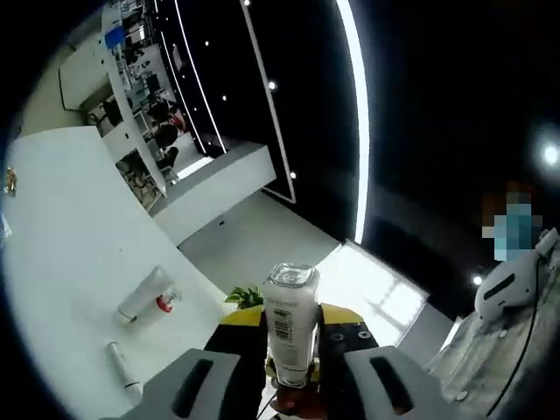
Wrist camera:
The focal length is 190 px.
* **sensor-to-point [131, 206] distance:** 2.2 feet
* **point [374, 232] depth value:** 8.7 feet
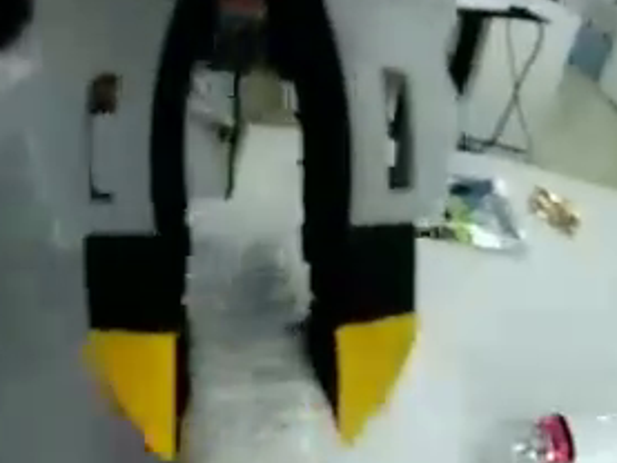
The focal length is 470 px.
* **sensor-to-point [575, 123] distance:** 8.3 feet
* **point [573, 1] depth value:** 10.9 feet
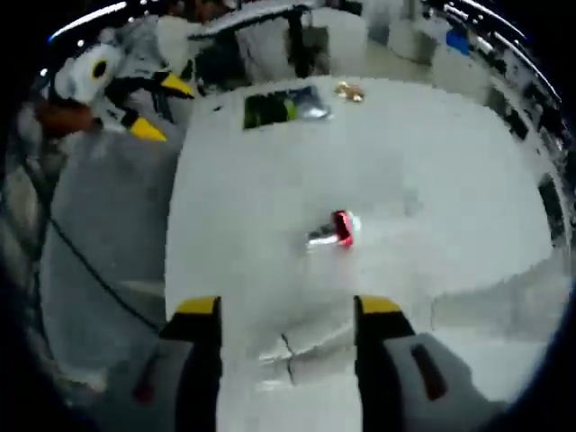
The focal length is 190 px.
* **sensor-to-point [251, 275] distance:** 0.7 feet
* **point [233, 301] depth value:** 0.6 feet
